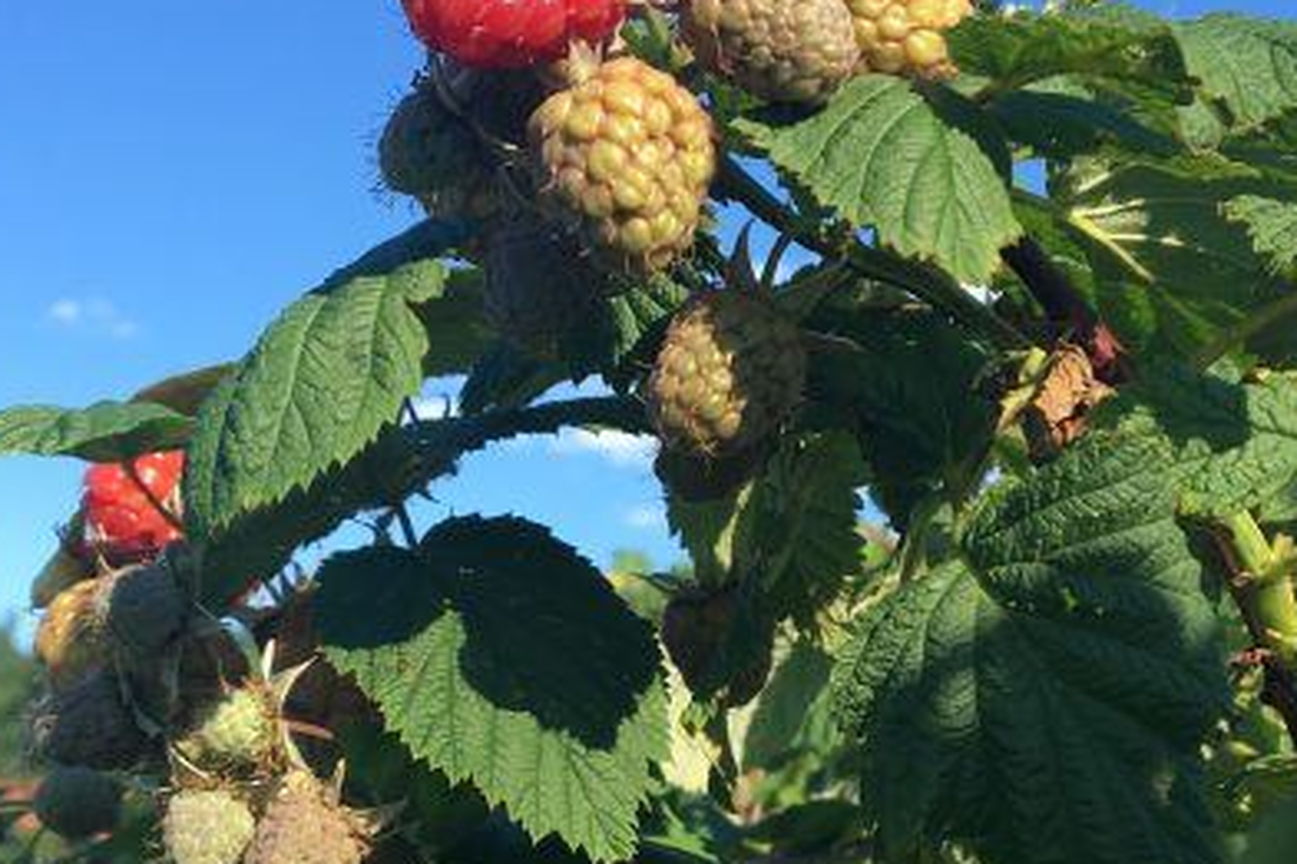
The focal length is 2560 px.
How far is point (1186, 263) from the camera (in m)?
0.26
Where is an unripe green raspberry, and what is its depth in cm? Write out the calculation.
Location: (626, 163)
Opposite edges: (603, 64), (653, 273)
Apparent size = √((653 − 603)² + (273 − 64)²) = 215 px
Real size ≈ 1.8 cm
Depth = focal length × real size / apparent size = 2560 × 1.8 / 215 = 21.4 cm
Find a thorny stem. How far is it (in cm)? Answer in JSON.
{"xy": [1288, 696], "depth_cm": 23.9}
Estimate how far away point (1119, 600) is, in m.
0.22
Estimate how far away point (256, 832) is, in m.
0.27
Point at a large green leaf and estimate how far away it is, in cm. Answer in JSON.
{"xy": [1050, 680], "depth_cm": 22.1}
